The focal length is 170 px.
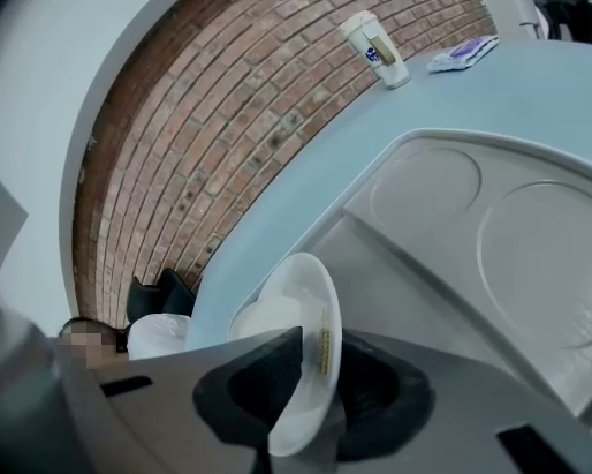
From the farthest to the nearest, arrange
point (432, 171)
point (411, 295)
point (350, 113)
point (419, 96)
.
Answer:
1. point (350, 113)
2. point (419, 96)
3. point (432, 171)
4. point (411, 295)

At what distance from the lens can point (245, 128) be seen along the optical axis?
516mm

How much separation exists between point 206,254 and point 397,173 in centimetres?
78.0

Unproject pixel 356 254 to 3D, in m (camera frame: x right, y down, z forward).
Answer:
(0.049, 0.014, 0.134)

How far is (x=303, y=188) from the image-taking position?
35.9cm

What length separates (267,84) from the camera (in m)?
0.454

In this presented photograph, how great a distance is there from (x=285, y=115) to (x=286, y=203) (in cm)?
34.9

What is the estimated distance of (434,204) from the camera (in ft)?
0.322

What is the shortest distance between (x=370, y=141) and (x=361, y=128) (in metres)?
0.085

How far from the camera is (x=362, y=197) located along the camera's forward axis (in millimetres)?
161

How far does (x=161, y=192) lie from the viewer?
1.859ft

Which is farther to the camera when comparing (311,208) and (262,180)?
(262,180)

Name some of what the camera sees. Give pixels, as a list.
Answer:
- plate [319, 302]
- tray [546, 255]

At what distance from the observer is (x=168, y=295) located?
670mm

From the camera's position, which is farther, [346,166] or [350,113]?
[350,113]

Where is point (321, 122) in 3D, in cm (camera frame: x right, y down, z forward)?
(8.1, -39.4, 53.6)

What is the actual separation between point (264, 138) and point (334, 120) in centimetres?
23.9

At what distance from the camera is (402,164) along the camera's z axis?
14.1 cm
